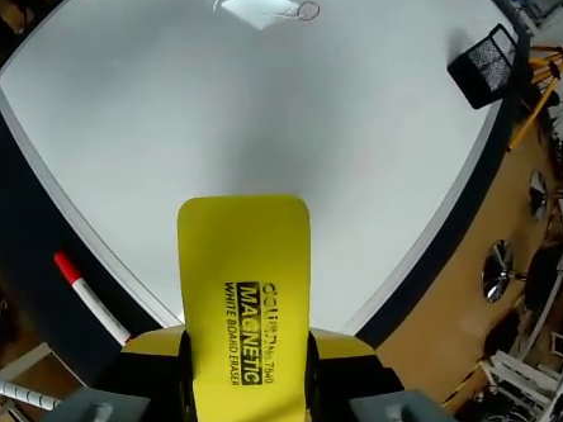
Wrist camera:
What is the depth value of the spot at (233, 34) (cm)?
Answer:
about 23.7 cm
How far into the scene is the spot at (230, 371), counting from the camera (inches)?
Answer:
about 3.3 in
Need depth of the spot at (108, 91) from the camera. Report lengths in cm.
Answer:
about 21.6 cm
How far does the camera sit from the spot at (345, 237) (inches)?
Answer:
about 9.8 in
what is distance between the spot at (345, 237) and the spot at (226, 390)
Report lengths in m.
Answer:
about 0.188 m
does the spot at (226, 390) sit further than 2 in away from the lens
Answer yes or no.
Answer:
yes
